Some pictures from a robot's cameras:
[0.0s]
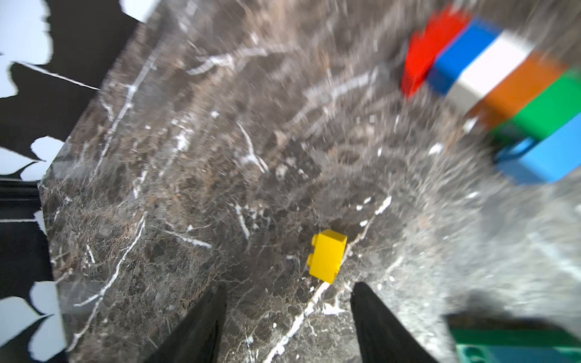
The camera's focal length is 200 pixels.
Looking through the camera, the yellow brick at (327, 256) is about 6.3 in away.
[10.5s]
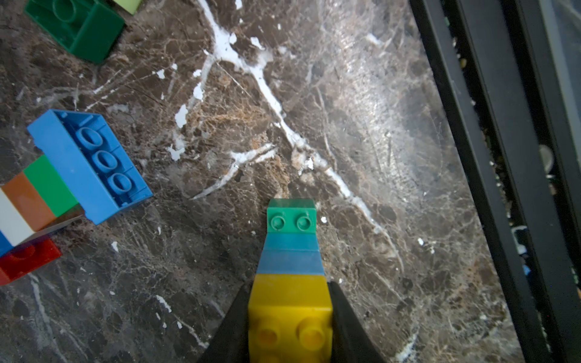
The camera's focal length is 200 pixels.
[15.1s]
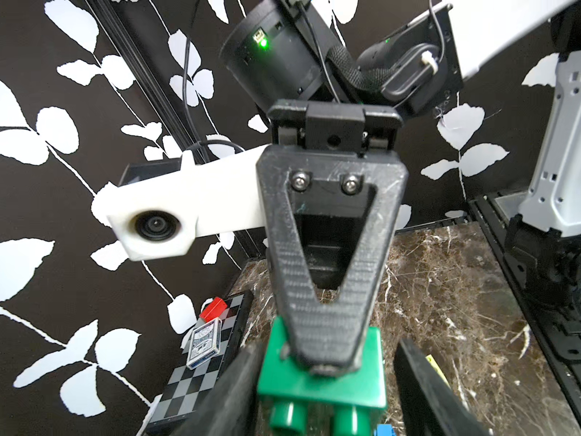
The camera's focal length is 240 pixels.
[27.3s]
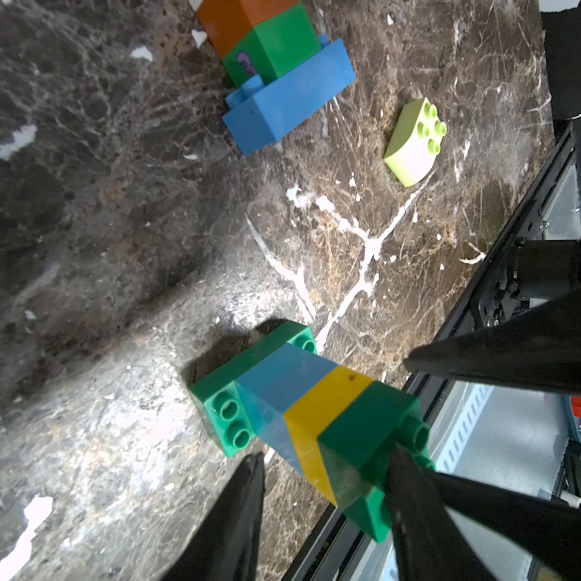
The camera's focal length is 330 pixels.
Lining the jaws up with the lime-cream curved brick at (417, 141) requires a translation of 2.7 in right and 2.7 in up.
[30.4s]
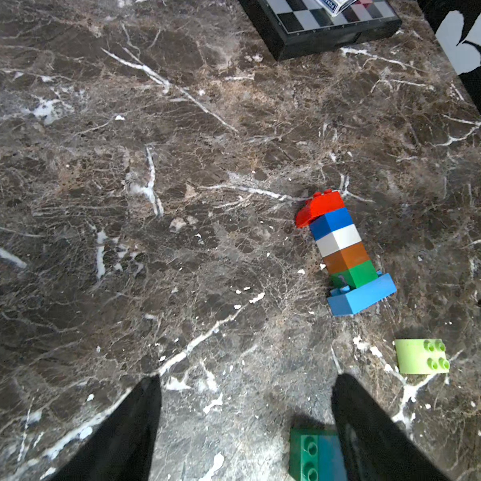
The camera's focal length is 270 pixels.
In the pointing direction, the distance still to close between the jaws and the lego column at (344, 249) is 7.0 in.
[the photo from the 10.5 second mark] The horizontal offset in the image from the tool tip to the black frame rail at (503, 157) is 5.7 in right.
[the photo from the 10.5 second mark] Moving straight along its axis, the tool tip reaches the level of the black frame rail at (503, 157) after 2.5 in.
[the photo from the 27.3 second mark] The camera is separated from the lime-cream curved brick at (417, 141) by 9.0 in.
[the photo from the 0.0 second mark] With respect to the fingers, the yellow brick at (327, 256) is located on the right.
